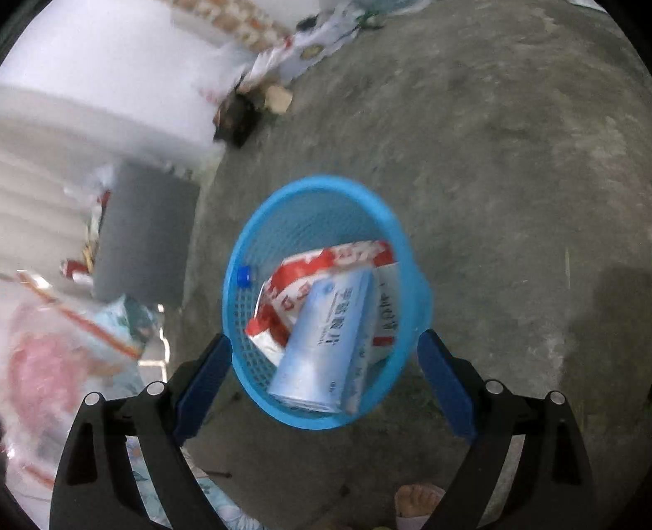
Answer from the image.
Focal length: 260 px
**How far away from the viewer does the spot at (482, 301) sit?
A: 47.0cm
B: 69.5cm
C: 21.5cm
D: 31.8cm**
D

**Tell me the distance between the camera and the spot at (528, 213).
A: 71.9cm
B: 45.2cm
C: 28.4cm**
C

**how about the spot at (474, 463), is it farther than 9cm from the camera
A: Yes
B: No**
B

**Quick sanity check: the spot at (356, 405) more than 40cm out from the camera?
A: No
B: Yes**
A

